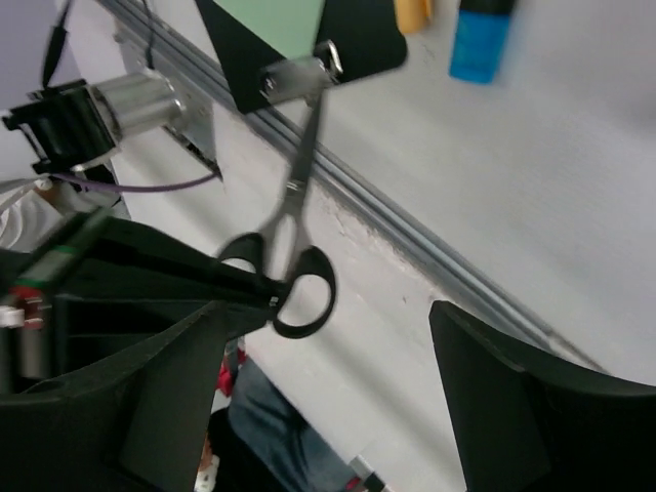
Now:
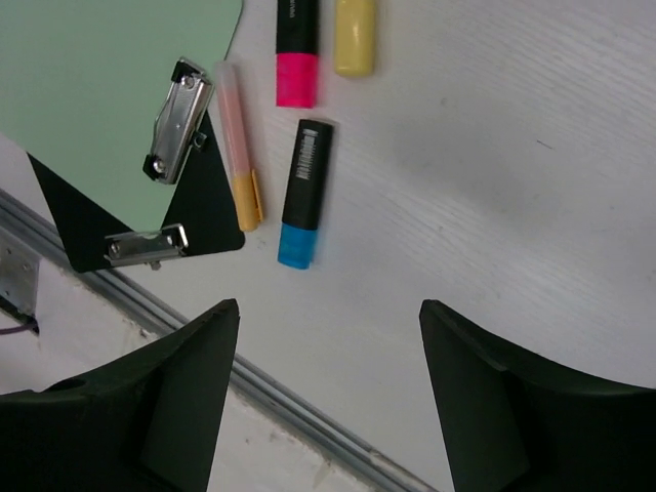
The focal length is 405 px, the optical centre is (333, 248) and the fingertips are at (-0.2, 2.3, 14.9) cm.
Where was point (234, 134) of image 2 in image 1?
out of view
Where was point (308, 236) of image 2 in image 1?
[496, 29]
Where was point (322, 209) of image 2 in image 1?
out of view
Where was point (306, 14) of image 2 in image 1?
out of view
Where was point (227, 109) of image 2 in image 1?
out of view
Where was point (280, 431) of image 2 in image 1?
[441, 294]
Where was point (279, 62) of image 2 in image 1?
out of view
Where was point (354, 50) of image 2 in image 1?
out of view
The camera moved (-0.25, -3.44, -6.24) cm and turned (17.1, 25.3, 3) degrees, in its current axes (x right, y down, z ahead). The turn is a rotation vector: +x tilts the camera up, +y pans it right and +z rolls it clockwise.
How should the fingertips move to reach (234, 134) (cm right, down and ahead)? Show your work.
Same point in image 1: out of view, so can't triangulate
Depth by eye ≈ 27.7 cm
Right of the camera = (x - centre x) · depth / focal length = (234 - 333) · 27.7 / 405 = -6.8 cm
Down from the camera = (y - centre y) · depth / focal length = (134 - 248) · 27.7 / 405 = -7.8 cm
Offset = (right, down, depth) - fingertips = (-6.8, -7.8, 27.7) - (-0.2, 2.3, 14.9) = (-6.6, -10.1, 12.8) cm
If I closed now, would that point be between the fingertips? no
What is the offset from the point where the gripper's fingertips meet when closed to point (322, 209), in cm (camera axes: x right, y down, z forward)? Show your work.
Same point in image 1: out of view, so can't triangulate
Depth by eye ≈ 28.9 cm
Right of the camera = (x - centre x) · depth / focal length = (322 - 333) · 28.9 / 405 = -0.8 cm
Down from the camera = (y - centre y) · depth / focal length = (209 - 248) · 28.9 / 405 = -2.8 cm
Offset = (right, down, depth) - fingertips = (-0.8, -2.8, 28.9) - (-0.2, 2.3, 14.9) = (-0.6, -5.1, 14.0) cm
If I closed now, would that point be between the fingertips? no
